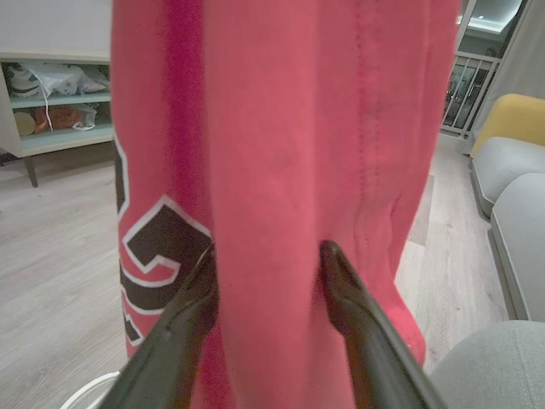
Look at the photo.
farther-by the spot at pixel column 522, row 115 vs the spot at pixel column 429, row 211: 0.60 meters.
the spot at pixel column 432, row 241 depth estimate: 1.29 meters.
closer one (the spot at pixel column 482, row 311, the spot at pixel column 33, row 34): The spot at pixel column 482, row 311.
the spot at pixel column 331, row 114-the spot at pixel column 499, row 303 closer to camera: The spot at pixel column 331, row 114.
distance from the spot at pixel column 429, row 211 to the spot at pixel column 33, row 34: 2.21 meters.
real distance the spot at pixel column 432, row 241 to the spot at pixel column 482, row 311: 0.41 meters.
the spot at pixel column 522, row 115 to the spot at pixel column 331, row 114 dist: 2.91 meters.
